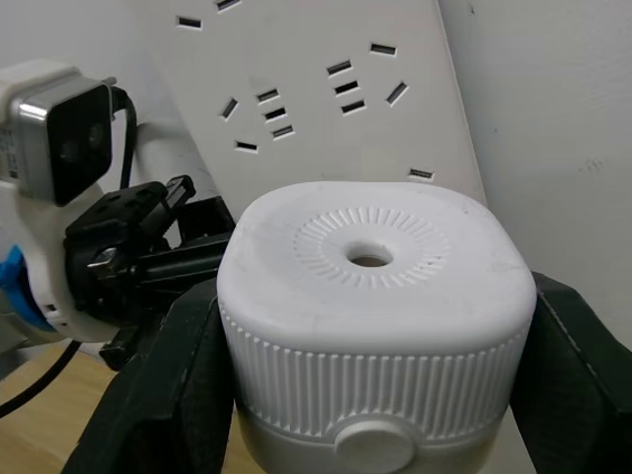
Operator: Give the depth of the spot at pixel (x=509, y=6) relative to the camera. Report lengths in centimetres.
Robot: 13.4 centimetres
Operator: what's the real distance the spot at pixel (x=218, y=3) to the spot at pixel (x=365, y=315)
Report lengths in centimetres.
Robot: 10.6 centimetres
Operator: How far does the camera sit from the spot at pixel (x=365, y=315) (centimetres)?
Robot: 6.5 centimetres
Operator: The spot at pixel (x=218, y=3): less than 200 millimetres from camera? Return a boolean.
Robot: True
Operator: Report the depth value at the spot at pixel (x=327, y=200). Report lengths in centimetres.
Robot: 10.1 centimetres
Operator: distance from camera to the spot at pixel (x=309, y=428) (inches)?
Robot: 2.8 inches
